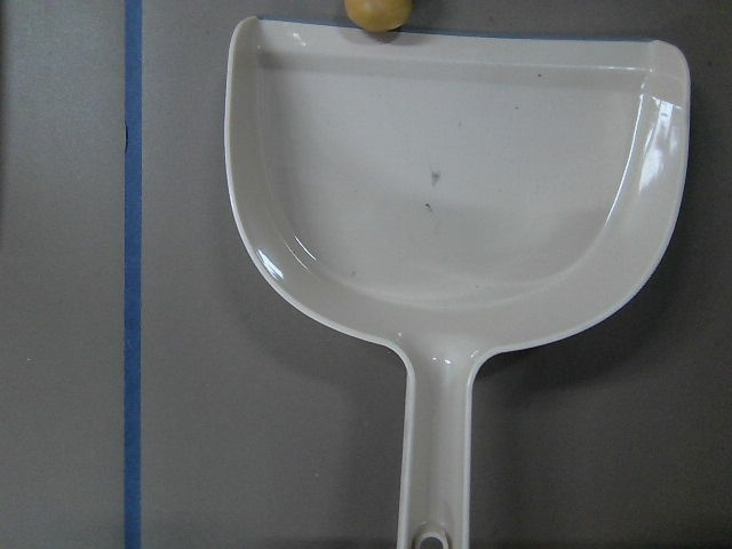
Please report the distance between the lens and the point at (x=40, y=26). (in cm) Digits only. 30.3
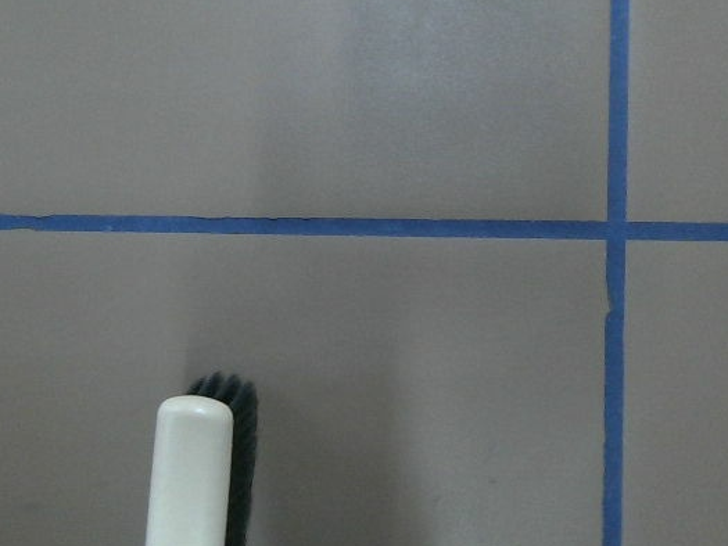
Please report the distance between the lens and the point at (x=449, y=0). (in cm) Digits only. 36.1
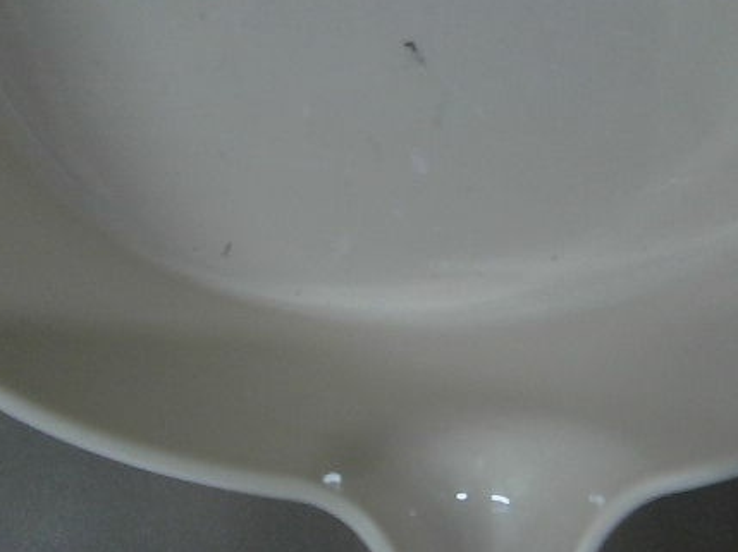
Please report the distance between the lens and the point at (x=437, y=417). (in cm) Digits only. 15.8
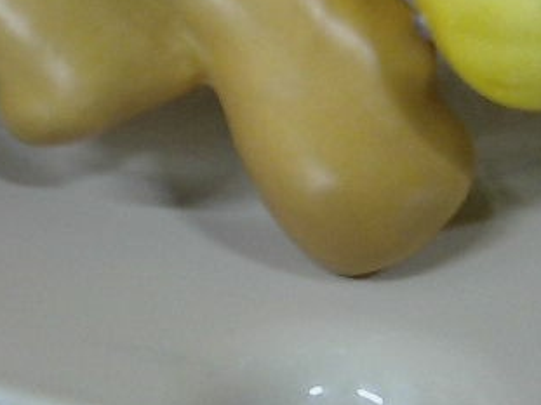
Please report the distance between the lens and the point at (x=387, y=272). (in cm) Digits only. 15.2
